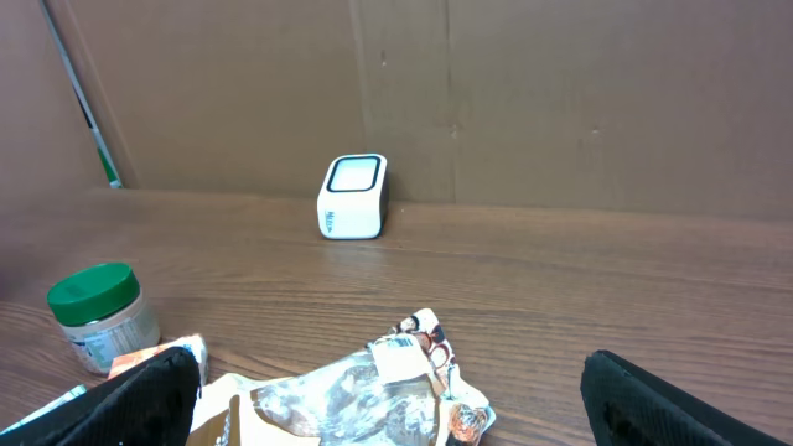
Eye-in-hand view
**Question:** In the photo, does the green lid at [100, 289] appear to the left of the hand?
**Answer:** yes

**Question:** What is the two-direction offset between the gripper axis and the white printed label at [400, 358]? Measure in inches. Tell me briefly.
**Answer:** Move the gripper 0.2in right and 6.0in down.

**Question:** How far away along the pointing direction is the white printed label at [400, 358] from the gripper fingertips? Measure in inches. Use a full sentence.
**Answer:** The approach depth from the fingertips to the white printed label at [400, 358] is about 6.5in.

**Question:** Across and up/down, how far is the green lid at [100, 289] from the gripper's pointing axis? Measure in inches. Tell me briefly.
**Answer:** The gripper should go 10.1in left and 5.0in down.

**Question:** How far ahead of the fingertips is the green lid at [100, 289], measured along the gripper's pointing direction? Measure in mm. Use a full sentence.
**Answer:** Along where the gripper points, the separation between its tips and the green lid at [100, 289] is 217mm.

